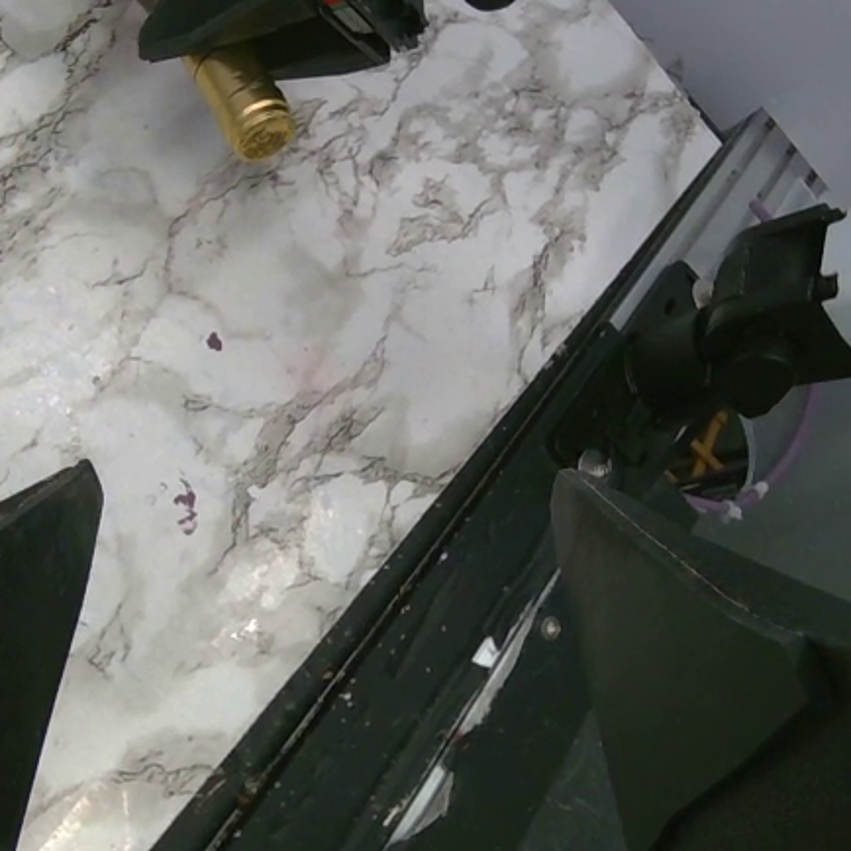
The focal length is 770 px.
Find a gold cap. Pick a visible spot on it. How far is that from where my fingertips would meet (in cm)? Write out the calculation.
Where the fingertips would meet: pixel (324, 487), depth ≈ 14.9 cm
Gold cap: pixel (250, 106), depth ≈ 29.5 cm
Ahead = object depth - fingertip depth = 29.5 - 14.9 = 14.6 cm
Right of the fingertips ≈ -3.5 cm
Down from the fingertips ≈ -12.8 cm
Distance = sqrt(ahead^2 + right^2 + down^2) = sqrt(14.6^2 + (-3.5)^2 + (-12.8)^2) = 19.7 cm
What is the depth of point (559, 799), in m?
0.40
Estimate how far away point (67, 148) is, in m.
0.37
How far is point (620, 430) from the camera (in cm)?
47.6
